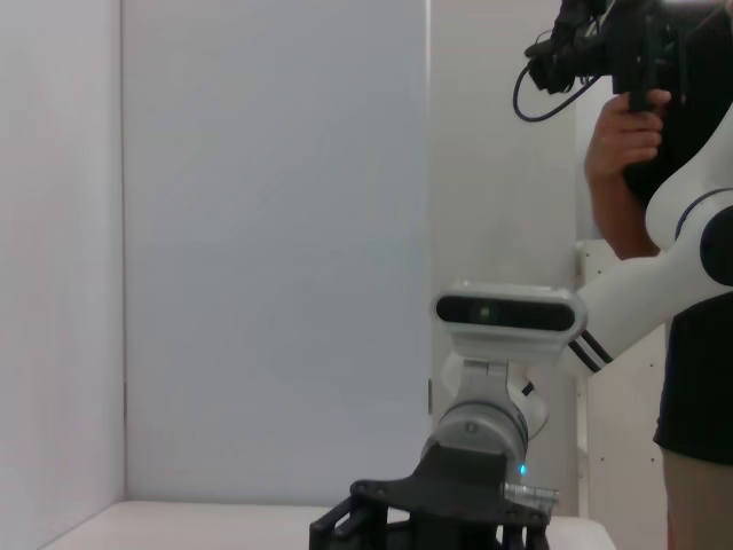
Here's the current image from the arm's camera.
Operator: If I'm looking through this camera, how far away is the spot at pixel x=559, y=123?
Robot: 149.8 centimetres
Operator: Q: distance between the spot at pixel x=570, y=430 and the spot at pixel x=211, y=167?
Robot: 102.2 centimetres
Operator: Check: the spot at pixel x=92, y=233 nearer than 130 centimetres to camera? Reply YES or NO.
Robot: YES
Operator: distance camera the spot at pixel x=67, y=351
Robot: 75.9 centimetres
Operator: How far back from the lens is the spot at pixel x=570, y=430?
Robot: 150.9 centimetres
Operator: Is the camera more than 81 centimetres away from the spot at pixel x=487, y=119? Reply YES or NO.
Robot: YES
